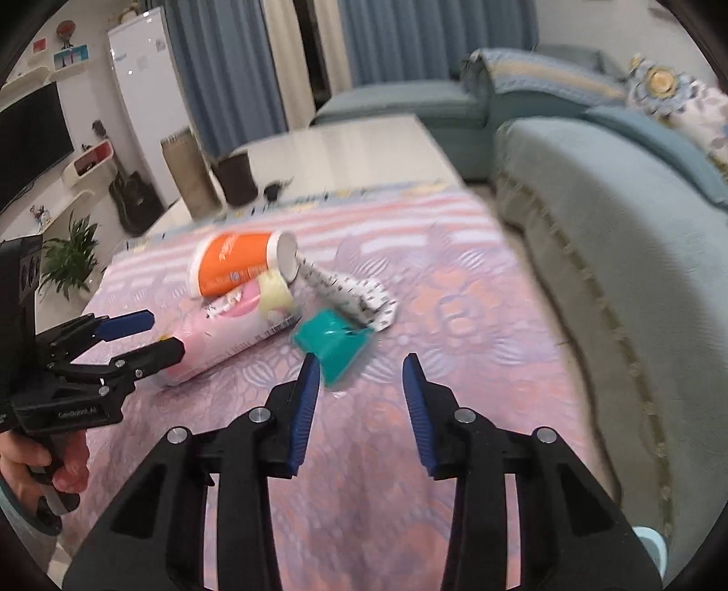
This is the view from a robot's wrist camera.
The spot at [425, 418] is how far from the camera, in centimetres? 8 cm.
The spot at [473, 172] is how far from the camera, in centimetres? 110 cm.
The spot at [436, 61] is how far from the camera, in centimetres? 145 cm.
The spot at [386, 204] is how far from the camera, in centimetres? 36 cm.
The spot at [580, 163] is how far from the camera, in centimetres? 42 cm.
